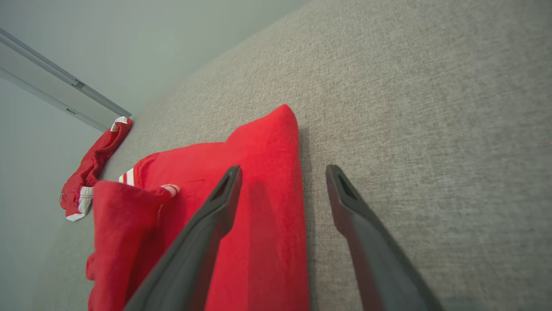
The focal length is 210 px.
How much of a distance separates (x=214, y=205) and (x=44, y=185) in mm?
893

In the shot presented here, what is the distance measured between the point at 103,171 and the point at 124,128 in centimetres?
8.5

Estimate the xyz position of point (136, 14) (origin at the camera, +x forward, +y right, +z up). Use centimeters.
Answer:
(55.6, -37.7, 37.6)

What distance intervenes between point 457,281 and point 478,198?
33mm

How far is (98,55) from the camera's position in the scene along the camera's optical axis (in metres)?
0.667

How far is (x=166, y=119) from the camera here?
30.6 cm

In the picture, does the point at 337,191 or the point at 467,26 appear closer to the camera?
the point at 337,191

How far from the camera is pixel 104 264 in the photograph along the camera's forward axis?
0.127m

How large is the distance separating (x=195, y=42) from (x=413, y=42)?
636 millimetres

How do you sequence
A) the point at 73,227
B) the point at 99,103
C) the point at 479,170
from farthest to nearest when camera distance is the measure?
the point at 99,103 → the point at 73,227 → the point at 479,170

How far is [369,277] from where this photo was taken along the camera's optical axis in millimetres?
60

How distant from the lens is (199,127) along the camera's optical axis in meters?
0.229

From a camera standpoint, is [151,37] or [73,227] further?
[151,37]

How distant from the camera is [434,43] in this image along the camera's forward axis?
0.121m

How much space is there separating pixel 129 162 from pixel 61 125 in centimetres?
67.3

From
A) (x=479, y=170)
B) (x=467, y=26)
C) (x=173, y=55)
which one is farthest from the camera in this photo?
(x=173, y=55)

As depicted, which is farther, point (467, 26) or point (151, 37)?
point (151, 37)

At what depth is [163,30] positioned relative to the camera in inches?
23.13

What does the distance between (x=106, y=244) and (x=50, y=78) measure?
3.153 feet

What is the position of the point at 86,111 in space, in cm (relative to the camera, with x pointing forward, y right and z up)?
(77.9, -71.9, 16.1)

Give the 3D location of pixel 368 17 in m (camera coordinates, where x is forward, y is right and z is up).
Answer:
(0.167, 0.074, 0.109)

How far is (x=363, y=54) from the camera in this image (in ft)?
0.482

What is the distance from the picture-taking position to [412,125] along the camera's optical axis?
0.345ft
